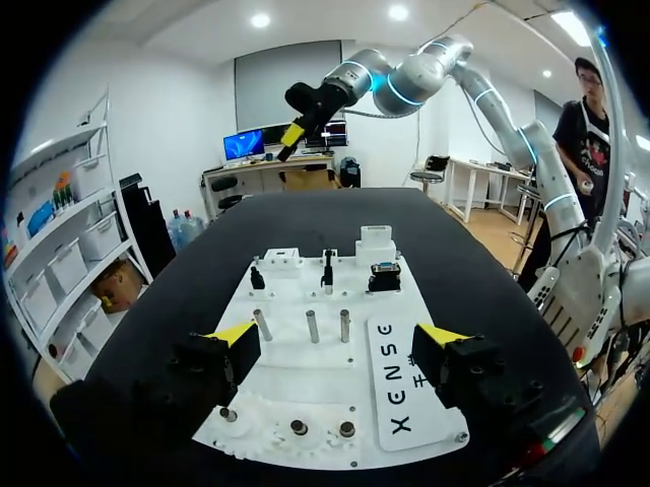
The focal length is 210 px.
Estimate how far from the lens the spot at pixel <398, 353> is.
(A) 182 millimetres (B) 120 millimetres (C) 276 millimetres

(A) 182 millimetres

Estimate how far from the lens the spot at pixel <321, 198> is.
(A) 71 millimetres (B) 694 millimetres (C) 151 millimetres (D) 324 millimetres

(B) 694 millimetres

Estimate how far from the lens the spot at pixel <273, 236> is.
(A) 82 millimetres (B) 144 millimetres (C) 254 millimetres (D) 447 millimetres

(D) 447 millimetres

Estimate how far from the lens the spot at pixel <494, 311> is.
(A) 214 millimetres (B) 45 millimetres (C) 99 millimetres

(A) 214 millimetres

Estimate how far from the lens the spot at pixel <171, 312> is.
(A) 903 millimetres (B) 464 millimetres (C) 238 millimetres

(C) 238 millimetres

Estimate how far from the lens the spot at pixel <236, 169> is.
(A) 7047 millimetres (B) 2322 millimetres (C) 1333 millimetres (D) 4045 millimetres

(B) 2322 millimetres

